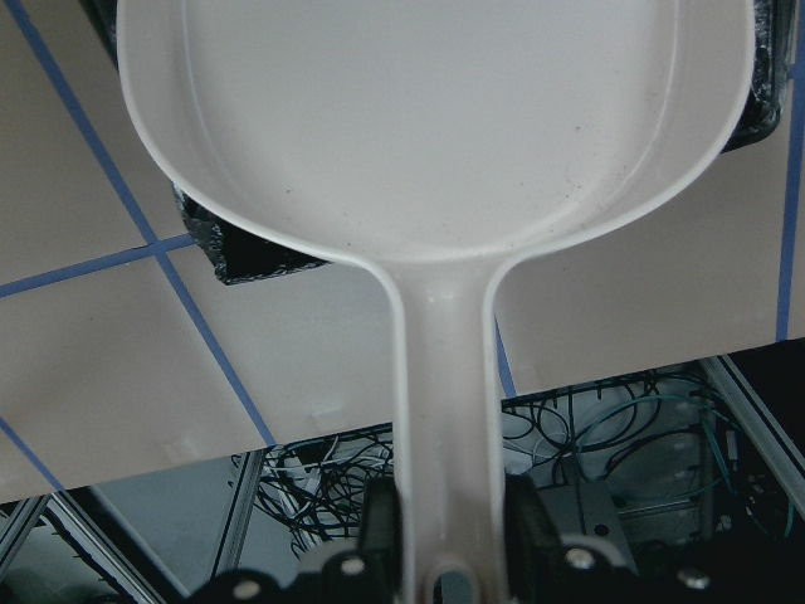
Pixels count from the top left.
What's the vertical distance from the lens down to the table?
0.461 meters.

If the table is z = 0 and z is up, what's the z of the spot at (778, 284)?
0.000 meters.

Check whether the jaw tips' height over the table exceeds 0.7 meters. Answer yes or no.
No.

